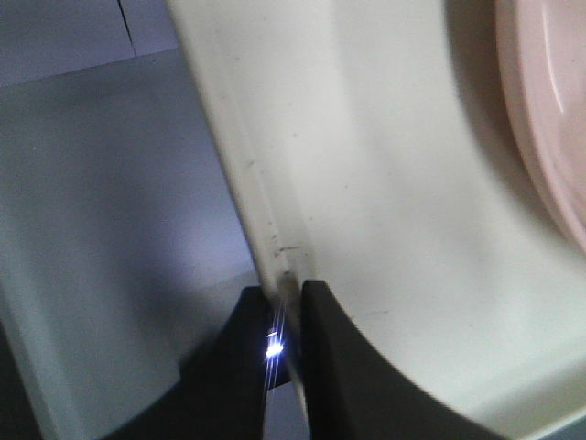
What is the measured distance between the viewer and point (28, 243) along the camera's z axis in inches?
36.99

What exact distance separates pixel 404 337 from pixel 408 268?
0.02 metres

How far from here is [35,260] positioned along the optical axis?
36.96 inches

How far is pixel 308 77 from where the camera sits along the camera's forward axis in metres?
0.13

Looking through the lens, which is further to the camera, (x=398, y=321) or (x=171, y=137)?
(x=171, y=137)

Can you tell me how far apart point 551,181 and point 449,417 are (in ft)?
0.32

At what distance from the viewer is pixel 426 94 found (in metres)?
0.14

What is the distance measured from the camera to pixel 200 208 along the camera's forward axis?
3.207ft

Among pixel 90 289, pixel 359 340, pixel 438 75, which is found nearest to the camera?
pixel 359 340

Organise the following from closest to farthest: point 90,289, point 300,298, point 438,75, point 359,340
point 359,340 < point 300,298 < point 438,75 < point 90,289

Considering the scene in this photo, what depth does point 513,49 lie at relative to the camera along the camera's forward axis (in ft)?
0.38

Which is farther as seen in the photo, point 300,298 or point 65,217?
point 65,217

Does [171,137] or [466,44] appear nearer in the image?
[466,44]

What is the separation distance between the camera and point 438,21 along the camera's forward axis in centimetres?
13.5

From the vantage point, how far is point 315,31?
12.5 cm

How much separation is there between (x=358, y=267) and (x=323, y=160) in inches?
1.36

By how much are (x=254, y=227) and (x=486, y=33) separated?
0.309 ft

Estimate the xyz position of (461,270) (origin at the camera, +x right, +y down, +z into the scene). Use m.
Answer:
(0.058, 0.023, 0.147)

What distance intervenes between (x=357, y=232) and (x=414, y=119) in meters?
0.04

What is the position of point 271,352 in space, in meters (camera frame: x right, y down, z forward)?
(-0.002, 0.028, 0.082)

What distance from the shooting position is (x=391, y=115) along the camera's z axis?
13.4 centimetres

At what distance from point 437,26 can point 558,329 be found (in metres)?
0.11

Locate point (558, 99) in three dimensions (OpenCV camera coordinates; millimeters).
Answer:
(85, -31, 140)
